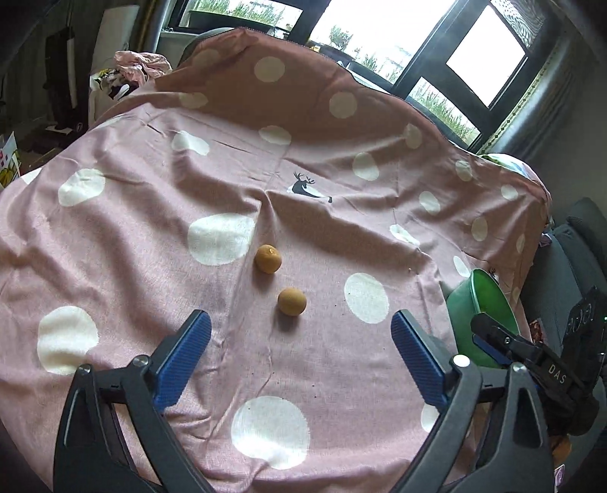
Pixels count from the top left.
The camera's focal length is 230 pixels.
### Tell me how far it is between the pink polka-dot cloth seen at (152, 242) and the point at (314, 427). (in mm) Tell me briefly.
~216 mm

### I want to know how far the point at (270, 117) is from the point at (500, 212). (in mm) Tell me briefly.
I get 681 mm.

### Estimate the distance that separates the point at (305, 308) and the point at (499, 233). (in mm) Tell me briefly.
Looks like 643 mm.

